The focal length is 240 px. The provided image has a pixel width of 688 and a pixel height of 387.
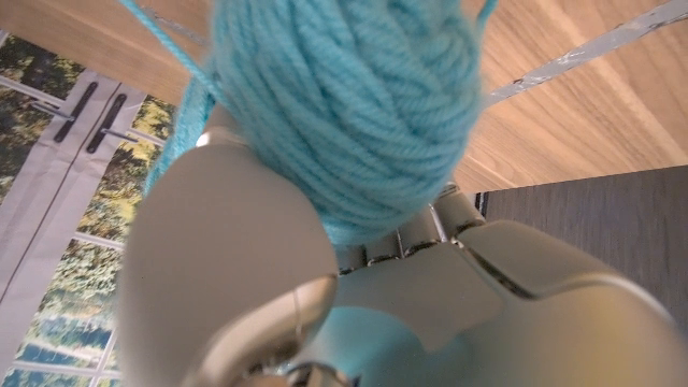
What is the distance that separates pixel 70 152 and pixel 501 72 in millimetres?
676

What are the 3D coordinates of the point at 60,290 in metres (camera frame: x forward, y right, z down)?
(0.413, -0.480, 0.145)

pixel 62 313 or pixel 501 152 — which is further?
pixel 62 313

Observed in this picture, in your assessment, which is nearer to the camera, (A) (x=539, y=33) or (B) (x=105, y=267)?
(A) (x=539, y=33)

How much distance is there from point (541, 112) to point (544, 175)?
0.154 m

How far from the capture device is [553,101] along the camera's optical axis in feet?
0.795

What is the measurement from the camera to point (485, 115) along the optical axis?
11.21 inches

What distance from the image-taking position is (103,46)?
0.378 m

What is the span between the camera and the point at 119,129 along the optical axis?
47.0 cm

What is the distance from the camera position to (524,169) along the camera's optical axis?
14.43 inches

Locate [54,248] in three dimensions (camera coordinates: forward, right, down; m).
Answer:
(0.415, -0.493, 0.078)

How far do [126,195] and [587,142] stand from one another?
0.728 m

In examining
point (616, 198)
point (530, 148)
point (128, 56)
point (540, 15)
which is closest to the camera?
point (540, 15)

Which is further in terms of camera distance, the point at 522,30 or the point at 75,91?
the point at 75,91

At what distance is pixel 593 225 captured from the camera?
3.882 feet

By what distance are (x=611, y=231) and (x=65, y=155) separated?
192.5 centimetres

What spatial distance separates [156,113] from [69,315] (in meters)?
0.370

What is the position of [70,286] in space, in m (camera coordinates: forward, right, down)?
(0.419, -0.470, 0.140)

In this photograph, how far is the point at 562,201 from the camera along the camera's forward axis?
4.341 feet

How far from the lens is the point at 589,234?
1.181m

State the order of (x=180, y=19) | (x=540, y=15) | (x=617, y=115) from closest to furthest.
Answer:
1. (x=540, y=15)
2. (x=617, y=115)
3. (x=180, y=19)

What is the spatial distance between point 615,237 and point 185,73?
68.29 inches

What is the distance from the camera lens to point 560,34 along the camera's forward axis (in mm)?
186
